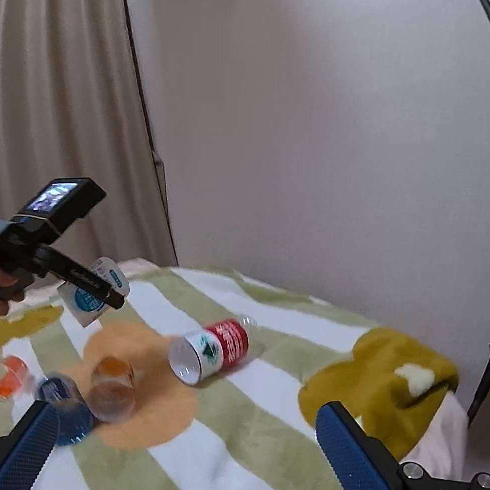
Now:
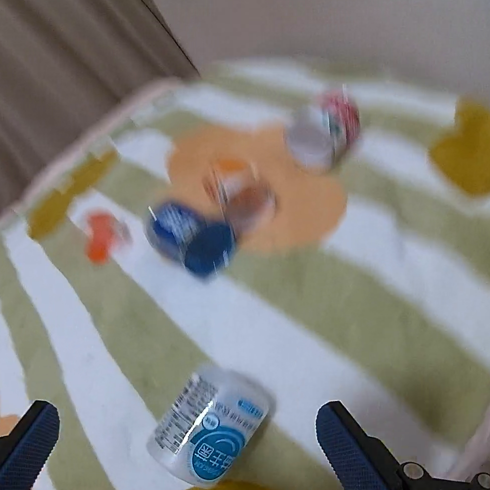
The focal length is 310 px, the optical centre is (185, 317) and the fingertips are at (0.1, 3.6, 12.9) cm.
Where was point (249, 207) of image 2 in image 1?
[112, 402]
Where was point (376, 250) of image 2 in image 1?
[189, 468]
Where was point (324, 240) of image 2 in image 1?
[153, 448]
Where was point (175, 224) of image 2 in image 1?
[51, 396]
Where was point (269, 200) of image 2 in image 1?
[133, 401]
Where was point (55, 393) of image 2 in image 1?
out of view
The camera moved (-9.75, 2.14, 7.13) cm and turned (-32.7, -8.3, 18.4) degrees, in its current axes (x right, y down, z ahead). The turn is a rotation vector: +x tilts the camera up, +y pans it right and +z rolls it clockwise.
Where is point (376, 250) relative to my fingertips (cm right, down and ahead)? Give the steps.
Same point in image 1: (189, 468)
Lens distortion: too large to triangulate
Depth ≈ 22.1 cm
Right of the camera ≈ 16.1 cm
Down from the camera ≈ -5.7 cm
From the fingertips = (right, down, depth) − fingertips = (16.1, -5.7, 22.1) − (0.1, 3.6, 12.9) = (16.0, -9.3, 9.2) cm
If I closed now, would that point be between the fingertips? no
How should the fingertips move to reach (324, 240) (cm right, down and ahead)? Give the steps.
Same point in image 1: (153, 448)
Lens distortion: too large to triangulate
Depth ≈ 25.3 cm
Right of the camera ≈ 12.6 cm
Down from the camera ≈ -7.0 cm
From the fingertips = (right, down, depth) − fingertips = (12.6, -7.0, 25.3) − (0.1, 3.6, 12.9) = (12.5, -10.6, 12.4) cm
If I closed now, would that point be between the fingertips? no
